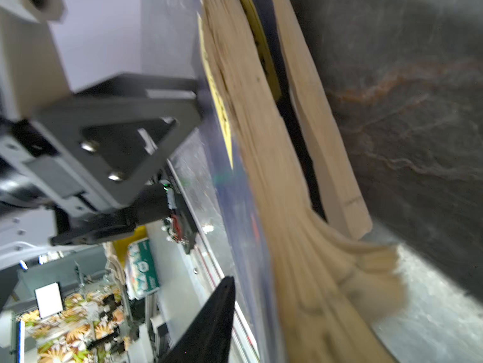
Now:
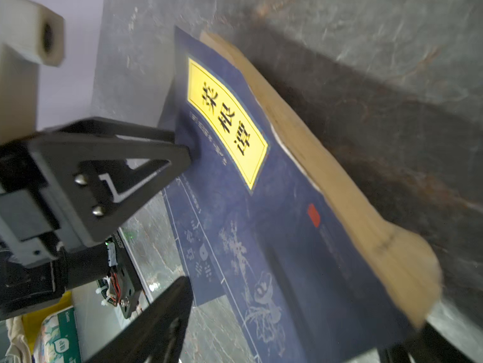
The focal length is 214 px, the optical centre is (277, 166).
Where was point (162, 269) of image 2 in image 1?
[214, 216]
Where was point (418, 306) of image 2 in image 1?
moved
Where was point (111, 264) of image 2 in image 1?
[171, 207]
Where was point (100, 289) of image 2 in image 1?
[165, 227]
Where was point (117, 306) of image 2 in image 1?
[179, 243]
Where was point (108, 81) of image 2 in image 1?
[152, 25]
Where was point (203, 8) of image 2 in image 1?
out of view
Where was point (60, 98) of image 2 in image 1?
[115, 50]
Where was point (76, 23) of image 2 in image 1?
out of view
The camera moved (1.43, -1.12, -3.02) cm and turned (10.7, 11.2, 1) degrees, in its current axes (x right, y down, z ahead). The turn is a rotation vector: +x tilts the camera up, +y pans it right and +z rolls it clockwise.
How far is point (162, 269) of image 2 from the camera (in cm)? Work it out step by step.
Same point in image 1: (214, 216)
Lens distortion: small, but non-square pixels can throw off triangulation
Depth ≈ 27.2 cm
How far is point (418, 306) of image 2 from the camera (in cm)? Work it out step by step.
Same point in image 1: it moved, so can't triangulate
Depth ≈ 6.7 cm
